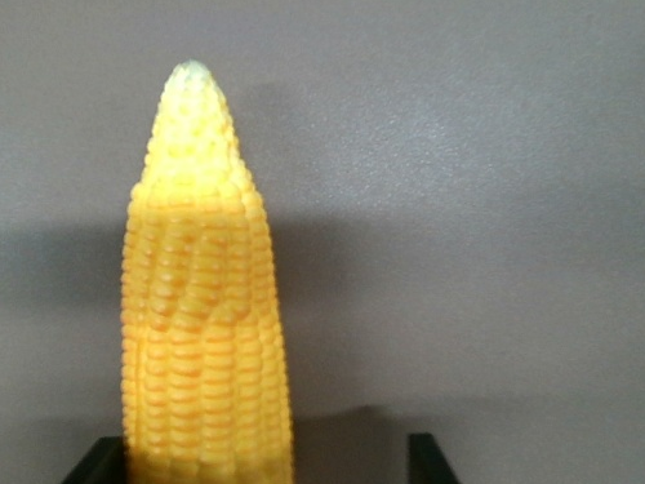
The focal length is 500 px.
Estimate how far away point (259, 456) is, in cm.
13.7
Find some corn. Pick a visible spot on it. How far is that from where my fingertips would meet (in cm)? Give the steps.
Where the fingertips would meet: pixel (269, 444), depth ≈ 16.4 cm
Corn: pixel (203, 340), depth ≈ 13.3 cm
Forward = object depth - fingertip depth = 13.3 - 16.4 = -3.1 cm
Right of the fingertips ≈ -1.6 cm
Down from the fingertips ≈ -3.9 cm
Straight-line distance = √(forward² + right² + down²) = √((-3.1)² + (-1.6)² + (-3.9)²) = 5.2 cm
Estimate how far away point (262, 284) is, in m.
0.139
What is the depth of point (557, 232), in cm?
15.5
